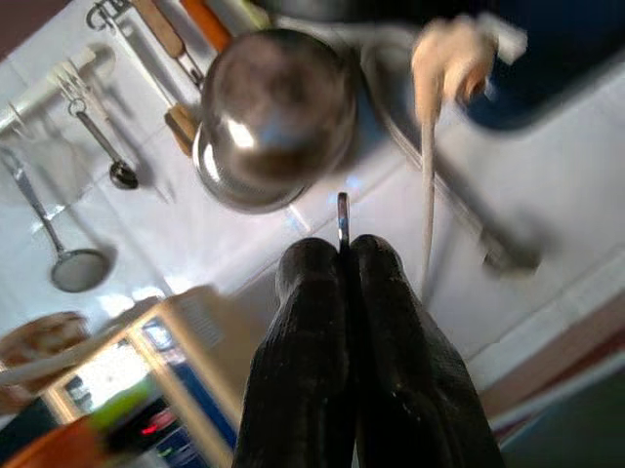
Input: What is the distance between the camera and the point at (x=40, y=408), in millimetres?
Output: ~338 mm.
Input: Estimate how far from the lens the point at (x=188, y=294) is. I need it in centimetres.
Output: ~35.8 cm.
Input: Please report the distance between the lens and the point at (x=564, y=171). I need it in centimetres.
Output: ~47.0 cm.
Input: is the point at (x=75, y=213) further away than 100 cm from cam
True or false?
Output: False.
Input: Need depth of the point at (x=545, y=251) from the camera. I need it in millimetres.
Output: ~466 mm.
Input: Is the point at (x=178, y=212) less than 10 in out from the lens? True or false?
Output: False.
